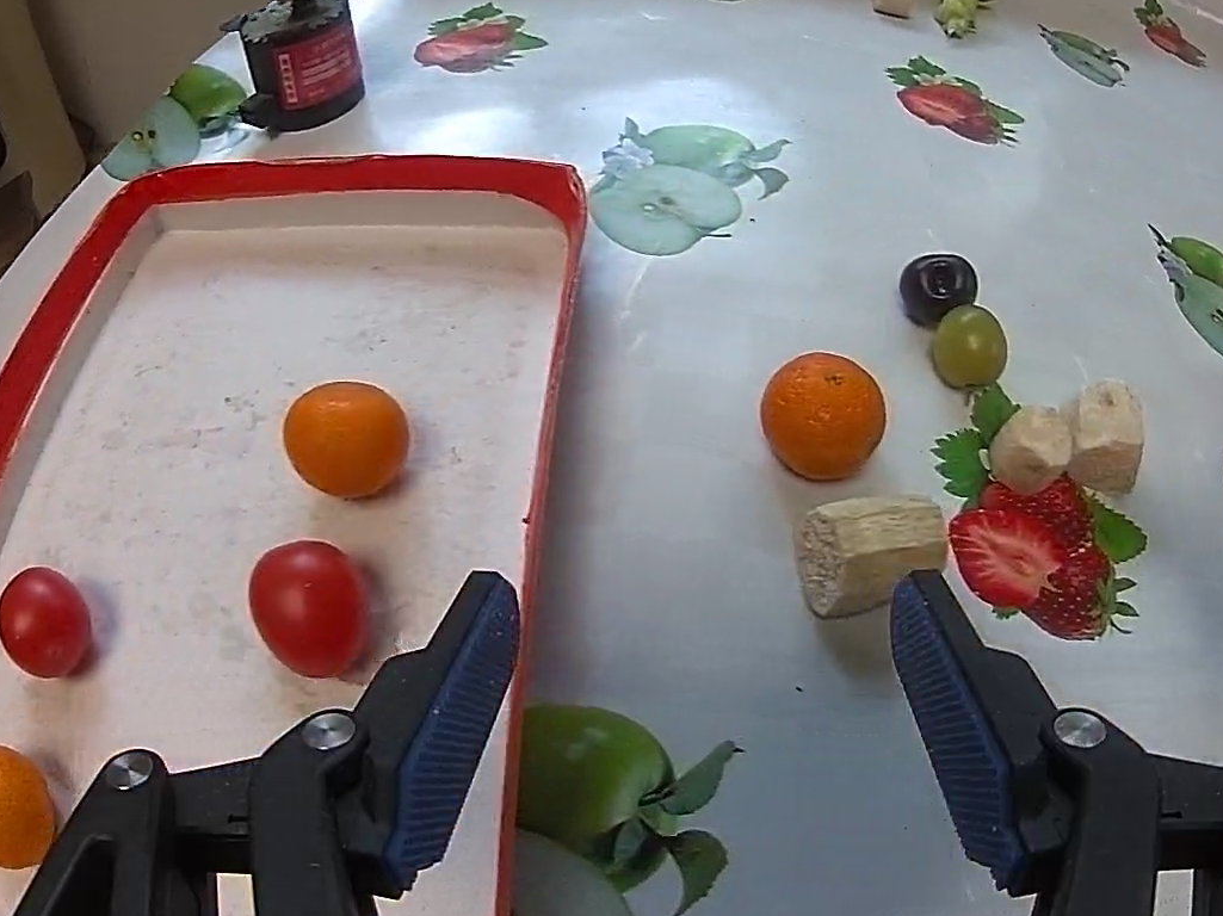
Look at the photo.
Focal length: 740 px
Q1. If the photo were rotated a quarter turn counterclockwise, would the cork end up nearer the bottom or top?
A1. Top.

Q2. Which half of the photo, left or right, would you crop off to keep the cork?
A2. Left.

